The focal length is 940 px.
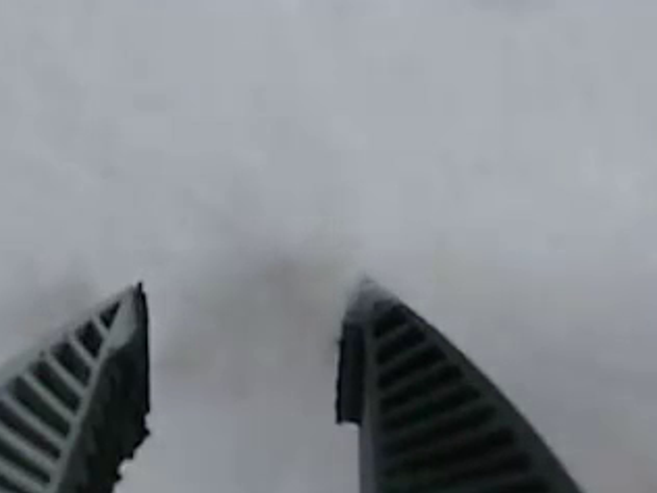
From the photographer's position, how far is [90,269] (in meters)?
0.109

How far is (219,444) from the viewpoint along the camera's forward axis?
119mm

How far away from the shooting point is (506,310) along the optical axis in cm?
11.8

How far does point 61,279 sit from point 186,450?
1.05 inches

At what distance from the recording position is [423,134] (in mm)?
110

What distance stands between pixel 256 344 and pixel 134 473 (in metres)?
0.022

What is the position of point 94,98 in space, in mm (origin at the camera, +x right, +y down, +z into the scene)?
(-26, -16, 102)

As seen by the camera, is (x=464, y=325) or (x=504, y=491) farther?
(x=464, y=325)

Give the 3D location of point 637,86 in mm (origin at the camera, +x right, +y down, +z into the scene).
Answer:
(34, -18, 112)

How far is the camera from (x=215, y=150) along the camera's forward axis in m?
0.107

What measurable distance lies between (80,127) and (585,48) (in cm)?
5.7

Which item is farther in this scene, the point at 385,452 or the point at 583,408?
the point at 583,408

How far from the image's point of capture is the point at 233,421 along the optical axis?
0.118 m

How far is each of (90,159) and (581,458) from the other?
0.070 metres

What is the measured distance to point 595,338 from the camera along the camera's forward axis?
12.1cm

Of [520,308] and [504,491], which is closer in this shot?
[504,491]

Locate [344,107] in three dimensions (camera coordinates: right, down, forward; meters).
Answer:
(0.002, -0.016, 0.107)

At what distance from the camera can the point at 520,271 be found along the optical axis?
0.117 metres

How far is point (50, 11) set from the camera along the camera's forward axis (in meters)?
0.099

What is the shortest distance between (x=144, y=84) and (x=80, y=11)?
1.1cm
